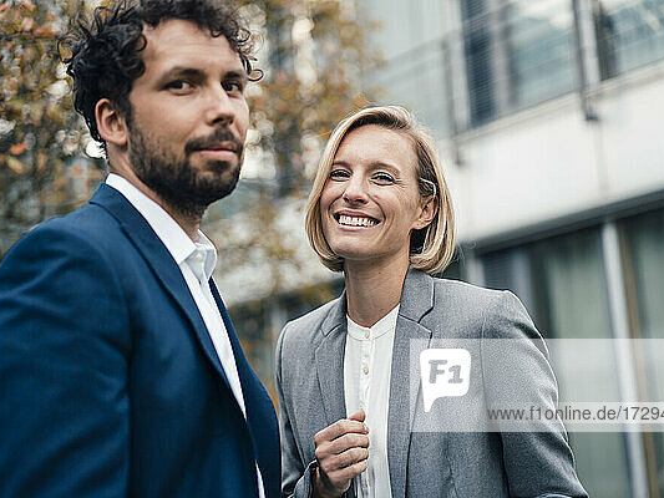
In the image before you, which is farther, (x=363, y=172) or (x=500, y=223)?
(x=500, y=223)

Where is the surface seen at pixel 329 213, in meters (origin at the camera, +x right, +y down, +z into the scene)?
(-0.01, -0.11, 3.20)

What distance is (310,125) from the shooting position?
903 centimetres

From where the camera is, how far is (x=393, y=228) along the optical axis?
315 centimetres

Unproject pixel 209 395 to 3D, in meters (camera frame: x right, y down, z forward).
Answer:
(-0.24, 0.29, 2.08)

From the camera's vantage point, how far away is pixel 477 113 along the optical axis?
1008 centimetres

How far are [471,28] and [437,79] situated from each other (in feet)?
2.01

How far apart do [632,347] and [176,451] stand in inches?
269

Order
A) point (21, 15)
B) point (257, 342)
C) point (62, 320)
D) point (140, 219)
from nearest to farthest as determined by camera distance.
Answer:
point (62, 320)
point (140, 219)
point (21, 15)
point (257, 342)

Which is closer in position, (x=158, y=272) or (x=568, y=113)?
(x=158, y=272)

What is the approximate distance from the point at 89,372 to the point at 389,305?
58.1 inches

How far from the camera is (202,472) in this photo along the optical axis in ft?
6.71

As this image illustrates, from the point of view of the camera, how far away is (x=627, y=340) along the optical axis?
329 inches

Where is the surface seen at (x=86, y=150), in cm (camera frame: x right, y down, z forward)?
(-149, -60, 649)

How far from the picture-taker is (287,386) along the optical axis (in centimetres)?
336

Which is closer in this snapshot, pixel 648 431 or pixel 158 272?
pixel 158 272

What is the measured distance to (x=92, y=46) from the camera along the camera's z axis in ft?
7.64

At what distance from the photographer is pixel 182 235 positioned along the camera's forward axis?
2.25 m

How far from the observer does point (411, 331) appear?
3087mm

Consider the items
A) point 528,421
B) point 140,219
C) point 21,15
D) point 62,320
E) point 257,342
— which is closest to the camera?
point 62,320

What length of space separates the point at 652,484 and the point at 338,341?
5704 millimetres

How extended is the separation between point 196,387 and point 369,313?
1.24m

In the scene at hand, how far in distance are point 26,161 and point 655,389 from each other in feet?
15.4
